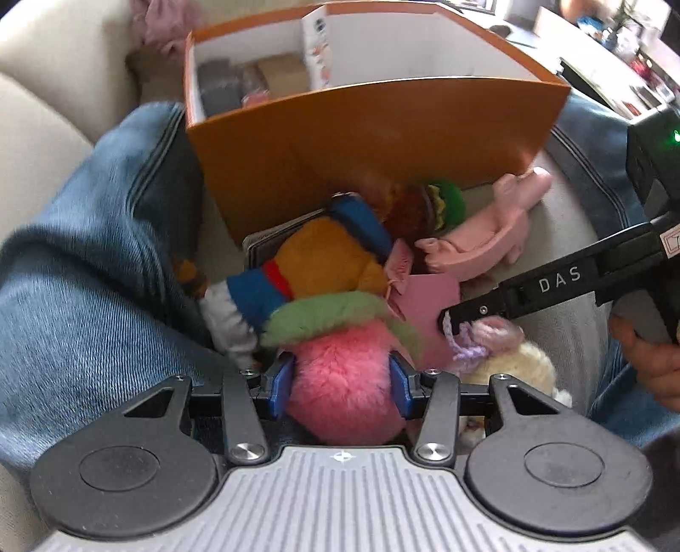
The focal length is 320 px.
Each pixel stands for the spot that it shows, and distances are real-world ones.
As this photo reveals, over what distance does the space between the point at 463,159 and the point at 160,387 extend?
0.239m

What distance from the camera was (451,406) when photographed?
80 mm

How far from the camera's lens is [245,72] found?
0.797 feet

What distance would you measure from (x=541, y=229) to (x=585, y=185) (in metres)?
0.098

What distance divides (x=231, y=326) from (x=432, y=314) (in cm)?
12.0

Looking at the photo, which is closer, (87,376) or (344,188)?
(87,376)

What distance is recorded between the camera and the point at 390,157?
0.188m

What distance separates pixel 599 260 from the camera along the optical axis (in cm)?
10.4

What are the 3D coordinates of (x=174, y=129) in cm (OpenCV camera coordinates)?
(-13.7, -12.9, 21.2)

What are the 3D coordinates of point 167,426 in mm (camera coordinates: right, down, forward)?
(-42, 34, 63)

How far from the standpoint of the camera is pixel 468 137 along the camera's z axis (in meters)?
0.197

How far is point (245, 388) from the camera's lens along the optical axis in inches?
3.57

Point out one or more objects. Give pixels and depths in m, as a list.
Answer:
- pink pompom [340, 382]: 0.125 m

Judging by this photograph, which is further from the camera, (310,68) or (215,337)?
(310,68)

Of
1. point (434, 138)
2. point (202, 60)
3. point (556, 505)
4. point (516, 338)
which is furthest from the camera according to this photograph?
point (202, 60)

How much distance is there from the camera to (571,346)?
0.212 m

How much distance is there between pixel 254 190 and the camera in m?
0.177

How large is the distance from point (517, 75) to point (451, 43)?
10.8 cm
